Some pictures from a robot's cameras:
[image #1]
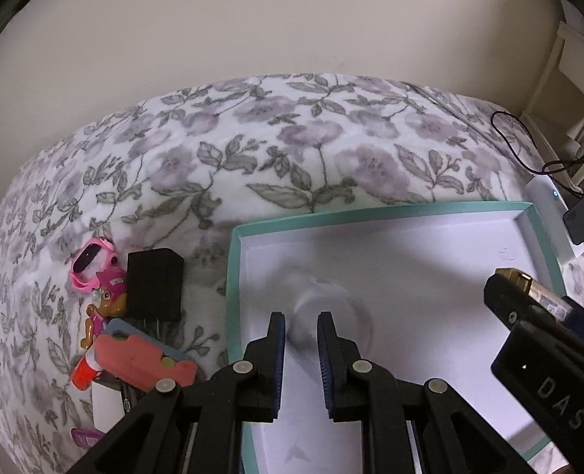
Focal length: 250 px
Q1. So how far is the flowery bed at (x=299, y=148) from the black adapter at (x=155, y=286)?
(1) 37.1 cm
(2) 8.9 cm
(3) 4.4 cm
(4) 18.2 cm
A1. (4)

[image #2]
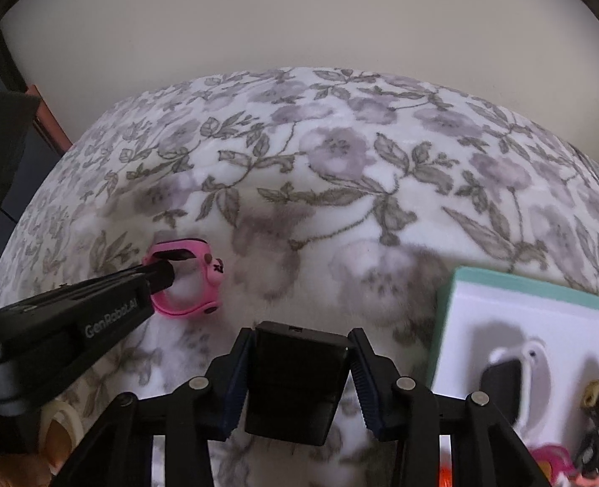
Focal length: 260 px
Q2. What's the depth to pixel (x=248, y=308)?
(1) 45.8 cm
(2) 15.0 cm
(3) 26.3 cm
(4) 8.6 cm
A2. (2)

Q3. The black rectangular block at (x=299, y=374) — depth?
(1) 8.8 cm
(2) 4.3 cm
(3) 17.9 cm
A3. (1)

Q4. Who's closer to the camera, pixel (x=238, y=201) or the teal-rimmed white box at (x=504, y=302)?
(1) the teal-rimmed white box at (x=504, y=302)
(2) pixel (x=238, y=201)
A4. (1)

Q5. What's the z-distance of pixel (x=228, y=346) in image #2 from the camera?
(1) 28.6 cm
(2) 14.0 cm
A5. (2)

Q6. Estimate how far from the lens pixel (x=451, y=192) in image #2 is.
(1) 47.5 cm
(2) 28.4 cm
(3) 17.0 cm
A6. (3)

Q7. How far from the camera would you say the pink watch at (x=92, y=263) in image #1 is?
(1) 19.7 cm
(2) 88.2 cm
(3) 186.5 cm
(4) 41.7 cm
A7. (1)

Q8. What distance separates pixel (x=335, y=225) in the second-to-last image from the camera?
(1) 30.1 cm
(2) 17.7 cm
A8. (2)

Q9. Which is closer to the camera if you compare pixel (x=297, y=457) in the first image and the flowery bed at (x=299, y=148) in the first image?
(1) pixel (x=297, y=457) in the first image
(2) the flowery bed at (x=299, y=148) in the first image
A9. (1)

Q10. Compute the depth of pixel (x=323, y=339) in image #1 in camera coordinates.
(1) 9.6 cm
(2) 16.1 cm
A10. (1)

